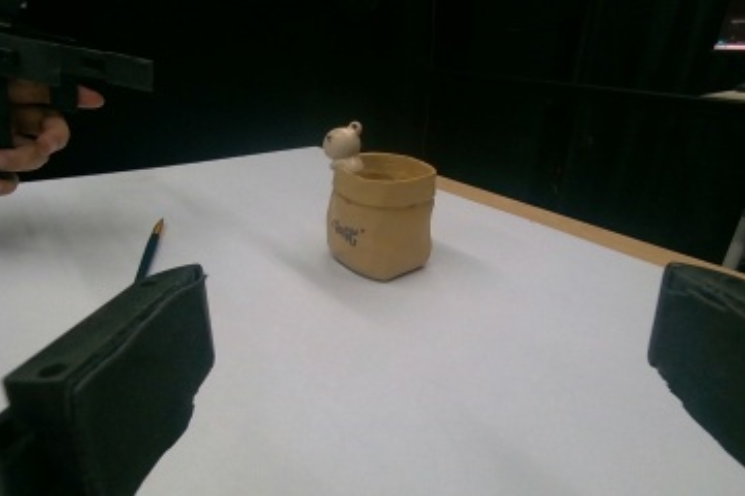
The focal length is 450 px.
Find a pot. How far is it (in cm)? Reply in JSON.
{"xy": [381, 218], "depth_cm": 31.1}
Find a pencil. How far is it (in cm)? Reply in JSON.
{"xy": [147, 249], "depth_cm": 35.4}
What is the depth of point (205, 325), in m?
0.084
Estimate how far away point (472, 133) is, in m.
1.588
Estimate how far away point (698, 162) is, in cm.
170.7
